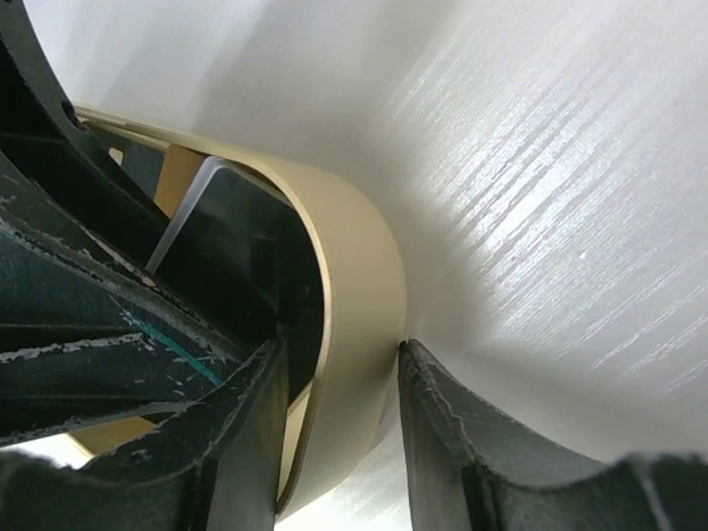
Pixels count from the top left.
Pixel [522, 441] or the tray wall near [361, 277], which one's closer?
Pixel [522, 441].
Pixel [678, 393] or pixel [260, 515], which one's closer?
Pixel [260, 515].
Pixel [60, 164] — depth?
14.1cm.
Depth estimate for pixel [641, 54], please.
12.6cm.
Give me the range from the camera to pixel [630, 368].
12.7cm.
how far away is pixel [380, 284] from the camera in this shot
14.0cm.
